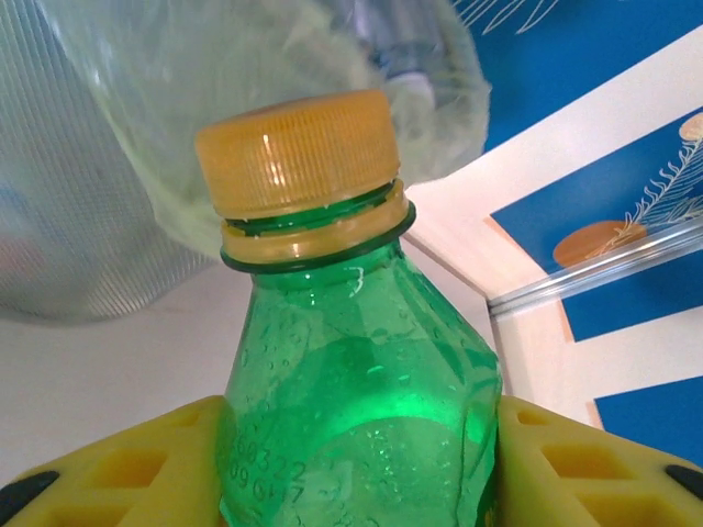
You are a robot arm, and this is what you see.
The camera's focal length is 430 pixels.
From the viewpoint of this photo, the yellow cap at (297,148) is 6.6 cm away.
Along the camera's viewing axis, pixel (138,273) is 24.4 cm out.
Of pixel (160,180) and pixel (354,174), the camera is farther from pixel (160,180).
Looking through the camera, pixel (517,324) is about 93.7 cm away.
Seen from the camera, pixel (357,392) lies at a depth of 6.6 cm.
